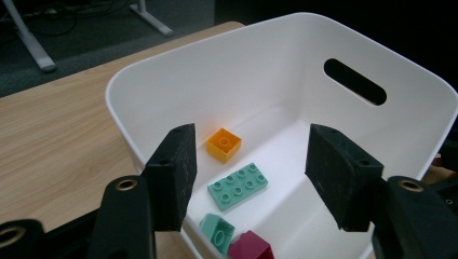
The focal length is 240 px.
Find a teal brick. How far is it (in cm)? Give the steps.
Location: (239, 186)
Edge pixels: (214, 199), (260, 173)
Apparent span = sqrt((260 - 214)^2 + (199 - 173)^2) = 53 px
Real span ≈ 6.1 cm
Distance from the camera = focal length * real span / apparent span = 240 * 6.1 / 53 = 27.6 cm
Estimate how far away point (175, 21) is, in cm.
176.1
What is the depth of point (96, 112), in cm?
32.2
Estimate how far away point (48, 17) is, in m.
1.55
